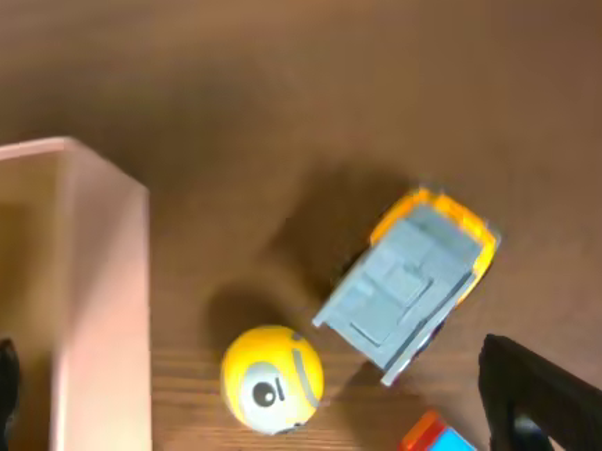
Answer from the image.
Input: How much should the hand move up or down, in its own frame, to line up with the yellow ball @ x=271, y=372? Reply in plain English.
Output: The up/down move of the end effector in its own frame that lines it up with the yellow ball @ x=271, y=372 is 0.106 metres down.
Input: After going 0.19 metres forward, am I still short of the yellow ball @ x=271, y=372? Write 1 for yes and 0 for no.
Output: 0
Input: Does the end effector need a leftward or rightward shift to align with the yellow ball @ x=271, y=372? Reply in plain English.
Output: In the photo, the yellow ball @ x=271, y=372 is found to the right of the gripper.
